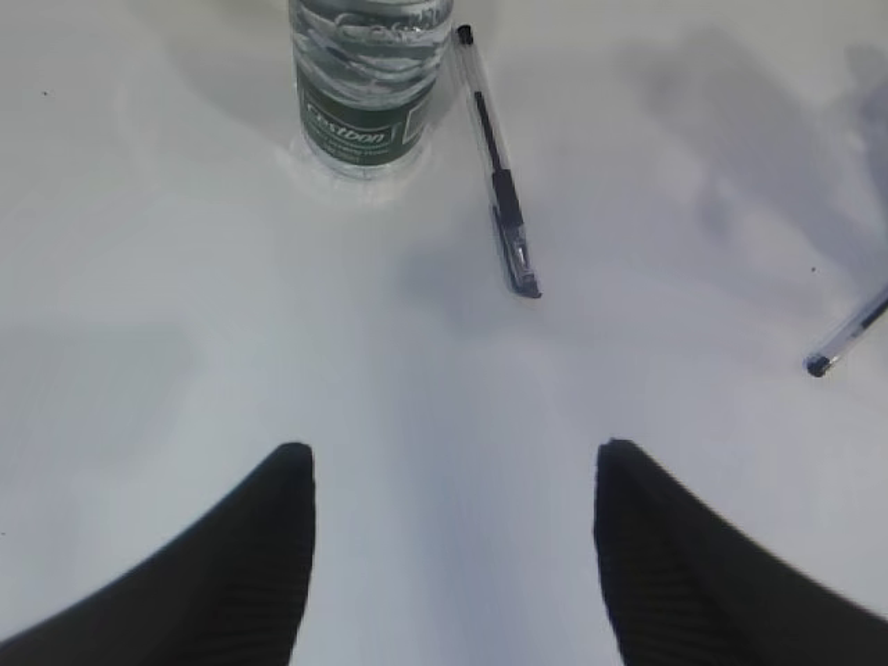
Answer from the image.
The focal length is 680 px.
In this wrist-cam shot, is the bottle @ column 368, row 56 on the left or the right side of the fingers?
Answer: left
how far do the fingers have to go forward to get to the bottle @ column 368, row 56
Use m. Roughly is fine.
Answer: 0.16
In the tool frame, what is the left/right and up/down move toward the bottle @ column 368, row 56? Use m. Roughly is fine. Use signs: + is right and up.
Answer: (-0.03, +0.07)
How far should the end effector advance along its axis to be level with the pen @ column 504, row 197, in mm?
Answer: 243
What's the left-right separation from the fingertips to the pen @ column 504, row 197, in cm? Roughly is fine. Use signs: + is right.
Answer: +3
